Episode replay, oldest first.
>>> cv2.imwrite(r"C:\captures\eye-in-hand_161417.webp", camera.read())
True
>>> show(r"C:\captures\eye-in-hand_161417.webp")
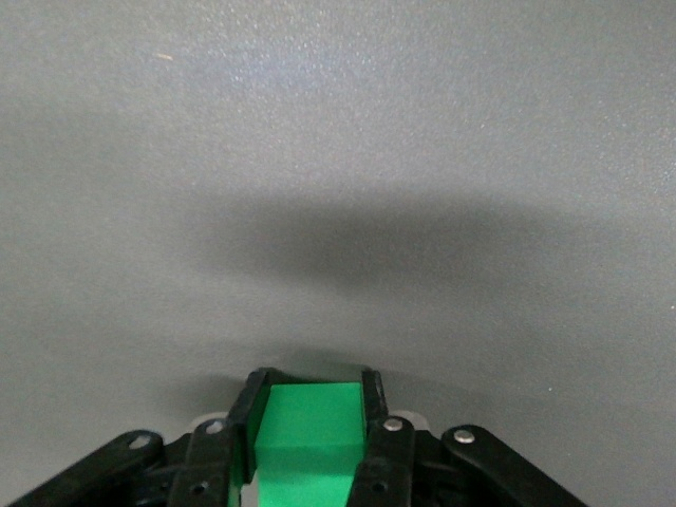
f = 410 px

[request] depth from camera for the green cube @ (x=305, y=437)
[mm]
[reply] 128 millimetres.
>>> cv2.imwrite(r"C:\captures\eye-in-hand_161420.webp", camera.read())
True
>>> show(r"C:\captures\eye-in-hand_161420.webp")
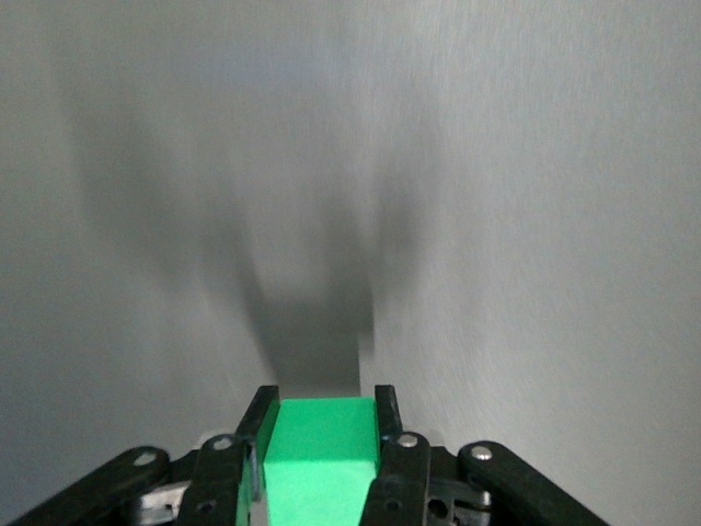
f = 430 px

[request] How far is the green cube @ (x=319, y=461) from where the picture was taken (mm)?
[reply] Maybe 127 millimetres.
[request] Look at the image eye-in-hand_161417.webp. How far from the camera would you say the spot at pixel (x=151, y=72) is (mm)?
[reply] That's 127 millimetres.
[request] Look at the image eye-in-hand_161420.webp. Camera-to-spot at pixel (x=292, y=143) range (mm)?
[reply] The camera is 163 millimetres from the spot at pixel (x=292, y=143).
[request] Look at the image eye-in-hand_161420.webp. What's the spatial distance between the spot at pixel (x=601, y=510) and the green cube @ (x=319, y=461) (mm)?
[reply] 152 millimetres or so.
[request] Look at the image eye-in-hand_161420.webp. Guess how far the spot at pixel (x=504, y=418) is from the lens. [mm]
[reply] 186 millimetres from the camera.
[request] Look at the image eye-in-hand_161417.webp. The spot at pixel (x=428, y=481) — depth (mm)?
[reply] The camera is 106 millimetres from the spot at pixel (x=428, y=481).
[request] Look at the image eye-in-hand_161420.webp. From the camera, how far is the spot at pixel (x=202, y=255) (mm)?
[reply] Depth: 175 millimetres.
